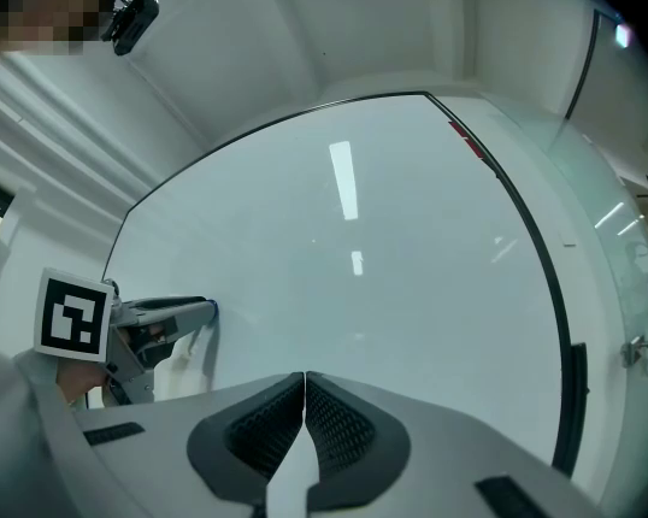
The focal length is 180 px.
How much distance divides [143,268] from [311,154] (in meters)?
0.46

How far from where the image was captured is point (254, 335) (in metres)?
0.19

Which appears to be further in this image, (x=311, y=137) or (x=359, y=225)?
(x=311, y=137)

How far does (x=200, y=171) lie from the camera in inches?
16.95

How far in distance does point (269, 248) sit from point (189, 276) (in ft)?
0.53

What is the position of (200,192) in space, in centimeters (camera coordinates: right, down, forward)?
(-28.9, -16.7, 37.3)

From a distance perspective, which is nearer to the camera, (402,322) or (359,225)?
(402,322)

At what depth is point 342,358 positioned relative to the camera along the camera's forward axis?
0.16m

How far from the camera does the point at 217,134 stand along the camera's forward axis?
171.3 centimetres

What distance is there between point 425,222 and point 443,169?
0.351 ft

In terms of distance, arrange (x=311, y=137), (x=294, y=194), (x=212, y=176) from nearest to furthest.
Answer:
(x=294, y=194) < (x=311, y=137) < (x=212, y=176)

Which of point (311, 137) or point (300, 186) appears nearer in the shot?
point (300, 186)

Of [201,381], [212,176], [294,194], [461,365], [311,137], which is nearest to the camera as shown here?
[461,365]

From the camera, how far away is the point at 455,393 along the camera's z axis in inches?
4.86

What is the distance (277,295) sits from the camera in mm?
208

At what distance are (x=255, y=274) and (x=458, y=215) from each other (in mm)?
266

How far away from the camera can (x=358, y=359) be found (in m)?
0.16

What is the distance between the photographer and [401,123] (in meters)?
0.30

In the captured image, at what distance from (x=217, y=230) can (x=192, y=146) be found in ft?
6.90

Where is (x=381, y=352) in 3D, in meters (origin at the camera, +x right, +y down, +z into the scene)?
(0.056, 0.087, 0.157)

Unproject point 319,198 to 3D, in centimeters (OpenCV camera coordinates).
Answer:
(-0.5, -8.8, 25.9)

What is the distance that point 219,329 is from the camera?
0.21 meters

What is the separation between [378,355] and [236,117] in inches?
96.24
